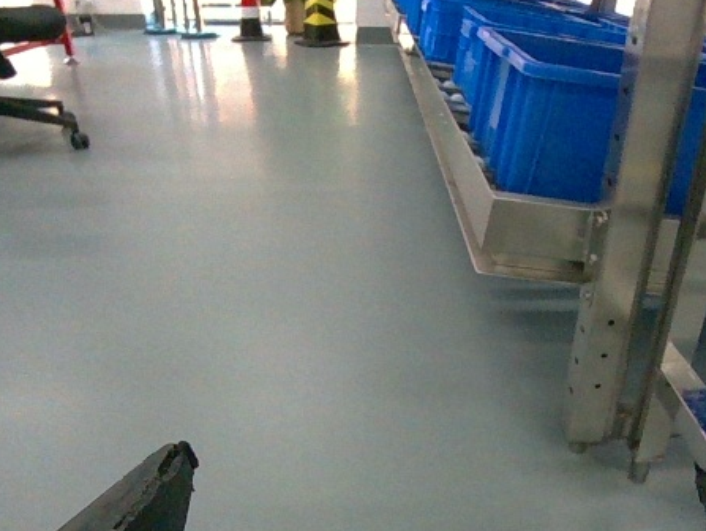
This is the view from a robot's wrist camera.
Looking through the camera, the steel rack at (651, 193) is about 70.3 cm away.
The point at (616, 517) is at a depth of 78.2 cm.
From where the picture was taken, the point at (176, 487) is about 9.6 cm away.
As the crow flies, the point at (542, 73) to the steel rack at (651, 193) is 18.7 cm.
The distance from the camera to the point at (638, 422) is 80.7 cm.
The distance from the point at (616, 517) to the point at (539, 146) is 48.9 cm.
